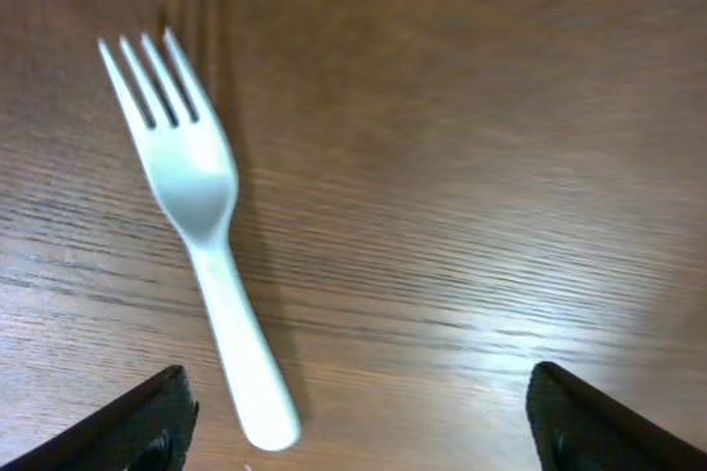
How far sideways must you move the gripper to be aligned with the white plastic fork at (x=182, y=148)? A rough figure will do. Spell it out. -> Left: fifty-one millimetres.
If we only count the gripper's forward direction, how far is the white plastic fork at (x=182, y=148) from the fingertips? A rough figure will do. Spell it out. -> Forty-seven millimetres.
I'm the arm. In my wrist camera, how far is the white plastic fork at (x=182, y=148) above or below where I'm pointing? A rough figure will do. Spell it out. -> Up: forty-two millimetres.
